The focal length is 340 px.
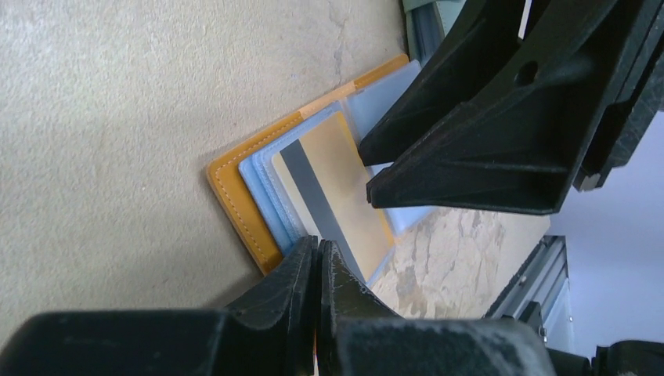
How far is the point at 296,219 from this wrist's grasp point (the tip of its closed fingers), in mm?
15

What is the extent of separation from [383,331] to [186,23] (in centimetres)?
13.7

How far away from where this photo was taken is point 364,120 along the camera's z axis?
0.187 meters

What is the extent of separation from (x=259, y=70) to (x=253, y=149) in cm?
3.6

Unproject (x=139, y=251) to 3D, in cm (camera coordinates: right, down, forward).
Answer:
(-6.7, 2.1, 11.4)

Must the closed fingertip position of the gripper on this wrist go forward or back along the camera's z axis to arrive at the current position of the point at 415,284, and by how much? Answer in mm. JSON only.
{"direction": "forward", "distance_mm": 91}

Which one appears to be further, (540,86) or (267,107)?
(267,107)

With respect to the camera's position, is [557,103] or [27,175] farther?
[557,103]

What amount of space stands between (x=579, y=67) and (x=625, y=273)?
572mm

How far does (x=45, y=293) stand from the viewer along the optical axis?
96 mm

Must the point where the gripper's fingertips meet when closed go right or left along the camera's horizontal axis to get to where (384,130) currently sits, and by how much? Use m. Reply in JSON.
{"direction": "right", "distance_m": 0.032}

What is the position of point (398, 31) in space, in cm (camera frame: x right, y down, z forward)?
(4.3, -10.9, 23.2)

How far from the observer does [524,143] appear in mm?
139

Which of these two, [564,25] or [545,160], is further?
[545,160]

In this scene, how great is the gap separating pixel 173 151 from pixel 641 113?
0.170 m

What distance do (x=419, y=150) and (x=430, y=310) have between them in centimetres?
15.7

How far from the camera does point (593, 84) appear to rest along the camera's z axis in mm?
113

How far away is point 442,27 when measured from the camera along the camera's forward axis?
0.724 ft

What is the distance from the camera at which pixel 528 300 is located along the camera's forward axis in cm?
42.3

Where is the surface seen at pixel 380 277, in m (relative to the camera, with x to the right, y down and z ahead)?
(0.028, 0.055, 0.210)

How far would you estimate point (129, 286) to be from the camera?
4.38 inches

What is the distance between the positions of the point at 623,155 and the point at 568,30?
0.064 meters

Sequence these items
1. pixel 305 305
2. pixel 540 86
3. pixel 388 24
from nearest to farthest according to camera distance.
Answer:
1. pixel 305 305
2. pixel 540 86
3. pixel 388 24

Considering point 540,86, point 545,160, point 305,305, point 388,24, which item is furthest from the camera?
point 388,24

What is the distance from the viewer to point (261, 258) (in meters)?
0.142

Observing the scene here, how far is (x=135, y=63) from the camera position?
115 mm

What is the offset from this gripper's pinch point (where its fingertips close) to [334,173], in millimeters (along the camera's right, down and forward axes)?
(6, -32, 20)
